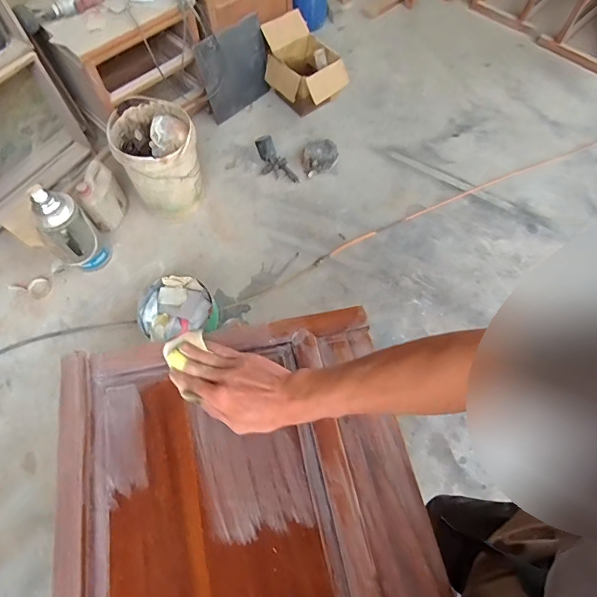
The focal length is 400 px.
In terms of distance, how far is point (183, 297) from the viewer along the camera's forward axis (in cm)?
141.9

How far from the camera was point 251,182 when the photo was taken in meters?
1.801

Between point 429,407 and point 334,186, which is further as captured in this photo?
point 334,186

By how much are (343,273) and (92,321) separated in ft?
3.116

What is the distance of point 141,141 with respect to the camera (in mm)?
1547

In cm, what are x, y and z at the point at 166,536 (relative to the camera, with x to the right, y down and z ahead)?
(-14.7, 26.6, 44.9)

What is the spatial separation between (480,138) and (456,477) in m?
1.424

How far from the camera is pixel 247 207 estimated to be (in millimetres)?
1782

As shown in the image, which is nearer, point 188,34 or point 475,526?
point 475,526

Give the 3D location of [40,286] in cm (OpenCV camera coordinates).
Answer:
(-97.6, -4.4, 152.4)

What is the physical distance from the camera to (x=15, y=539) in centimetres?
117.4

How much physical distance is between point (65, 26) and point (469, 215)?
1631 millimetres

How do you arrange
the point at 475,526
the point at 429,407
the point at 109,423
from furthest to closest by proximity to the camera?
1. the point at 475,526
2. the point at 109,423
3. the point at 429,407

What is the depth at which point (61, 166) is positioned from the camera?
173.4cm

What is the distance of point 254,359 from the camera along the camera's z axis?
0.505 metres

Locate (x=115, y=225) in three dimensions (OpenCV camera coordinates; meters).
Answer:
(-0.742, -0.296, 1.630)

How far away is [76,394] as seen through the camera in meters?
0.508

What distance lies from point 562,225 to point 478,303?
1.691ft

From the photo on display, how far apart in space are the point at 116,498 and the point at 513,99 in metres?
2.163

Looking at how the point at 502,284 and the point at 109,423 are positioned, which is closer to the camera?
the point at 109,423

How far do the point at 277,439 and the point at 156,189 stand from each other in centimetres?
128.5

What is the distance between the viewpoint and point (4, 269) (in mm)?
1545

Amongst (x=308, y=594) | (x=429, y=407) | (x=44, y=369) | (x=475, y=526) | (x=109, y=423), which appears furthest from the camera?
(x=44, y=369)
